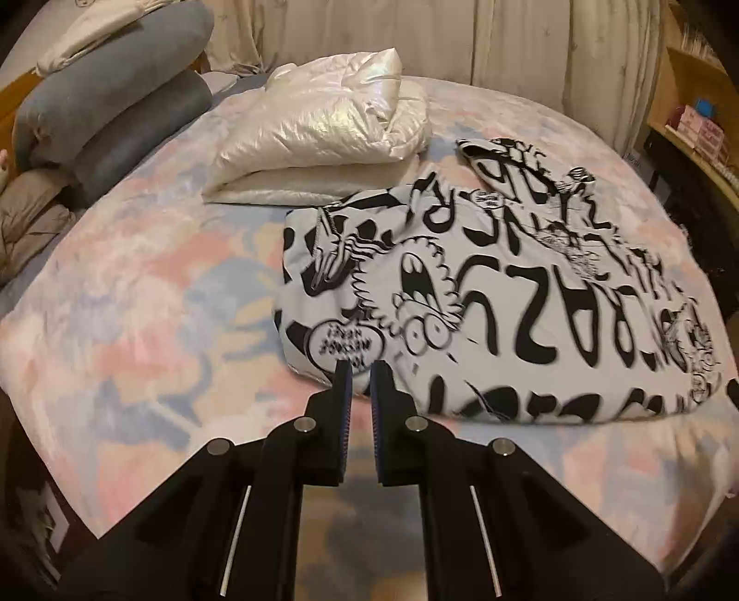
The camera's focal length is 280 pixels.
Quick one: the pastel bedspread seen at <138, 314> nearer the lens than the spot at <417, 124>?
Yes.

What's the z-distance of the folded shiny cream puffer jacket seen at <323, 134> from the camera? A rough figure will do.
12 inches.

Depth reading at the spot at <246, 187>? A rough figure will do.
15 inches.

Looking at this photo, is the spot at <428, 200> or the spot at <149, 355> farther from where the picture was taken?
The spot at <428, 200>.

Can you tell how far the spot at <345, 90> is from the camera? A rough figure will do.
13 inches.

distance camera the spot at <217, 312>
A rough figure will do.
11 inches.

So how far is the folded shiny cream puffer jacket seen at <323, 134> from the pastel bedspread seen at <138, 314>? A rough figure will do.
12 inches.

